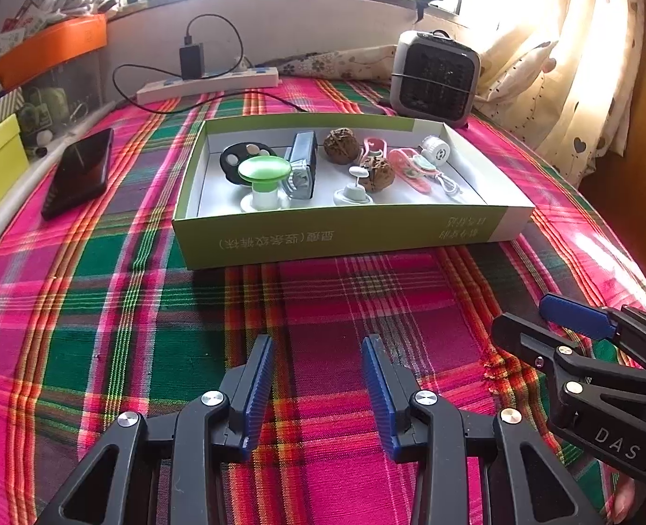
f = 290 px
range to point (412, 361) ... 0.128 m
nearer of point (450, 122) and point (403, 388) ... point (403, 388)
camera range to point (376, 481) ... 0.089 m
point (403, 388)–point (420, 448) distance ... 0.022 m
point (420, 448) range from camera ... 0.062 m
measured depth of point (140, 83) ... 0.441 m
